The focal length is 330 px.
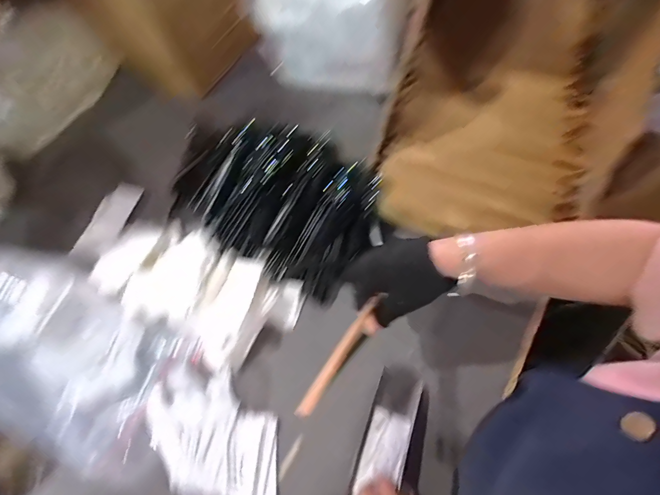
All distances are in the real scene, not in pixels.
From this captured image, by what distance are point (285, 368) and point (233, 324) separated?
3.68 inches

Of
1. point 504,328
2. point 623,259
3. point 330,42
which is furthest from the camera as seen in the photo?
point 330,42

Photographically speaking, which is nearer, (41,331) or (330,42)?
(41,331)

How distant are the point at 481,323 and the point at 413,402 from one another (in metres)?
0.163

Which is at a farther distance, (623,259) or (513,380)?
(513,380)

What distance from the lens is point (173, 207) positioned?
533mm

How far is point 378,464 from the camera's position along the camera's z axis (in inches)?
15.44

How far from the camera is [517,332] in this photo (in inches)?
18.84

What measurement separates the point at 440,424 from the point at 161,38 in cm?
76.9

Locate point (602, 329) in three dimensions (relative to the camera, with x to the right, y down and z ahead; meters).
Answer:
(0.345, 0.103, 0.423)

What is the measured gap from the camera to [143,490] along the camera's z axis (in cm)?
40.4

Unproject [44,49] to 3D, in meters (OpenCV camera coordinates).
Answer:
(-0.503, -0.349, 0.590)

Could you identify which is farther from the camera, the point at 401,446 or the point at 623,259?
the point at 401,446

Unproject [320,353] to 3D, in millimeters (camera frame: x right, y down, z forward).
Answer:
(-12, 144, 452)

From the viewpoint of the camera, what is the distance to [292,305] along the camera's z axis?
18.77 inches

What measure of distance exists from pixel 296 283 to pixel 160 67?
0.511 m

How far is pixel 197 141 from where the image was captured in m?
0.571

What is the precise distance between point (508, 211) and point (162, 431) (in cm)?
54.1

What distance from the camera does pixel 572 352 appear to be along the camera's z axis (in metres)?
0.445

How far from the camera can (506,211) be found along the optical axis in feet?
1.517

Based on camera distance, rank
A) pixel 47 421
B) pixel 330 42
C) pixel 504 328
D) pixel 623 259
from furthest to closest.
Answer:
pixel 330 42 > pixel 504 328 > pixel 47 421 > pixel 623 259

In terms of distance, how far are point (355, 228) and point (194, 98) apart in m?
0.469

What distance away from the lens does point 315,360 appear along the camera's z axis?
452mm
